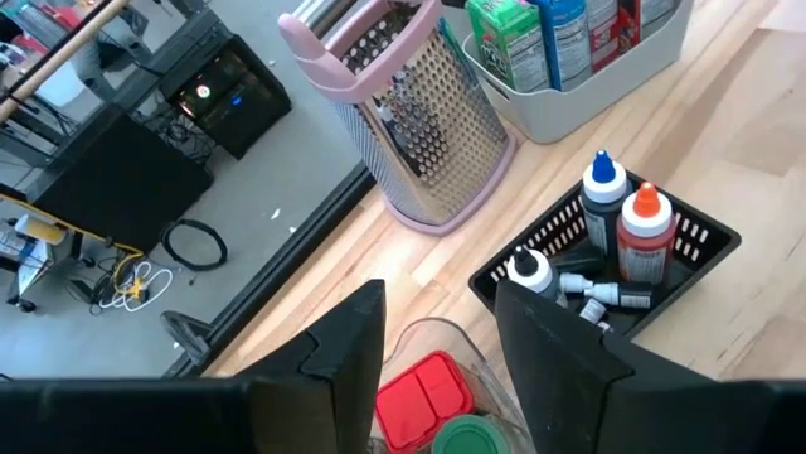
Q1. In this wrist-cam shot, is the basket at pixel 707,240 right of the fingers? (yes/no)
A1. yes

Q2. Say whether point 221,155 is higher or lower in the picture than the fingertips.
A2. higher

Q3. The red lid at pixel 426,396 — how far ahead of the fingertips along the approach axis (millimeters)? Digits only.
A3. 121

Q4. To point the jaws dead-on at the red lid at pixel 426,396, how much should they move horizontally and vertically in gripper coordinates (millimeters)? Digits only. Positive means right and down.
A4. [3, 141]

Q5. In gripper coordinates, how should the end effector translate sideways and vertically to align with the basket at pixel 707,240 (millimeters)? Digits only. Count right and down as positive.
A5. [204, 49]

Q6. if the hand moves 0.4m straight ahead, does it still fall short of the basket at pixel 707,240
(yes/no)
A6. no

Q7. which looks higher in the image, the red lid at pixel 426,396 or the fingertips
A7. the fingertips

